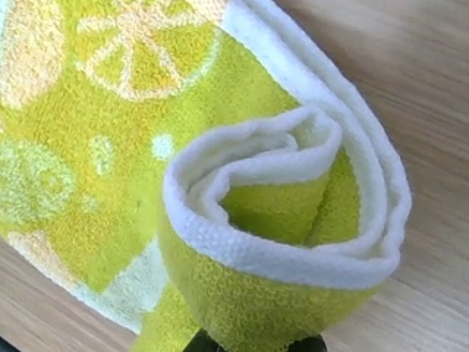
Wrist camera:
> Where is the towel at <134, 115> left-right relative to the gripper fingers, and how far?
3.6 centimetres left
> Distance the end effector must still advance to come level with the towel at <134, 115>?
approximately 5.3 centimetres
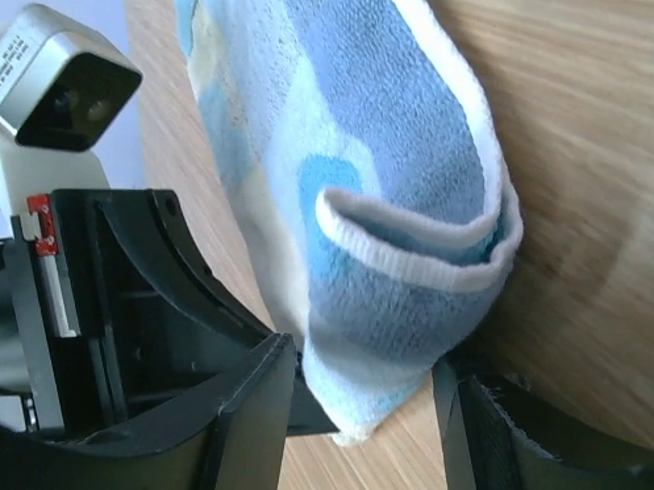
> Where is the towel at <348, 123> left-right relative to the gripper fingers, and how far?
0.5 centimetres left
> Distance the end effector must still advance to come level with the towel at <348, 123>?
approximately 5.7 centimetres
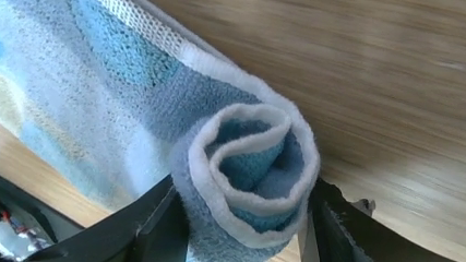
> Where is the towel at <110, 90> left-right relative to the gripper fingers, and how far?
4.7 centimetres left
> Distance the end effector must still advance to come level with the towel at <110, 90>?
approximately 2.3 centimetres
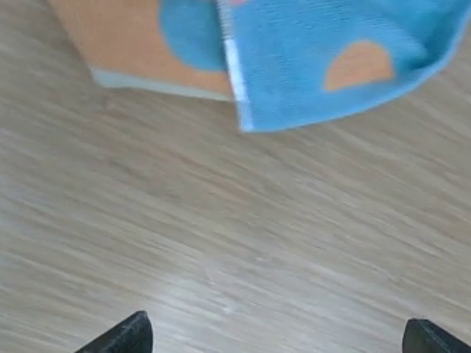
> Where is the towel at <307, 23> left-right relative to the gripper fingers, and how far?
1.1 centimetres right
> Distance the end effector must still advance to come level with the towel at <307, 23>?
approximately 17.9 centimetres
